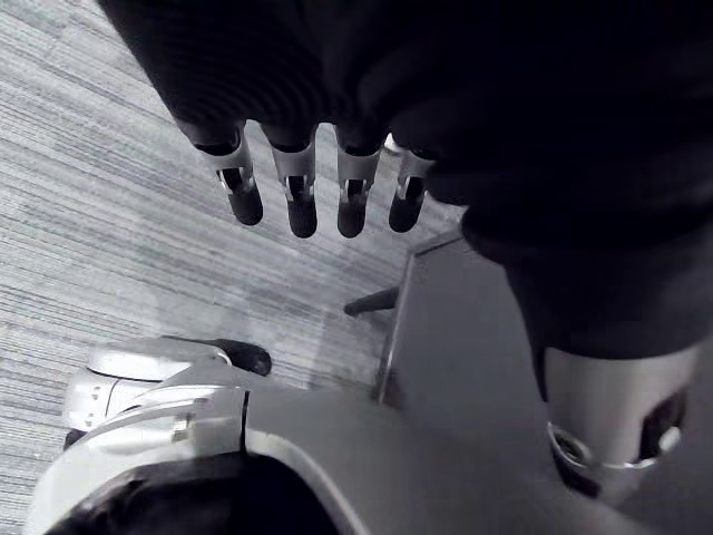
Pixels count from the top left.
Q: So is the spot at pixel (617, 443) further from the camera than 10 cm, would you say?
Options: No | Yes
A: No
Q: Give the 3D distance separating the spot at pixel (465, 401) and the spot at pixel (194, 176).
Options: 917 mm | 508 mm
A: 508 mm
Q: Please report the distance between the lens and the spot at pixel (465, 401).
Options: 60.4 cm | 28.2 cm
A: 28.2 cm
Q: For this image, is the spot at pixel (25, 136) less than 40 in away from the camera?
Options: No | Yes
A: Yes
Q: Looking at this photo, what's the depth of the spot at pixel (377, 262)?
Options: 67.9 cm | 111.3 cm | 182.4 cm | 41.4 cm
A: 67.9 cm
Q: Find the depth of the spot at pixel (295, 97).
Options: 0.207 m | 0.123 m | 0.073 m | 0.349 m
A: 0.073 m
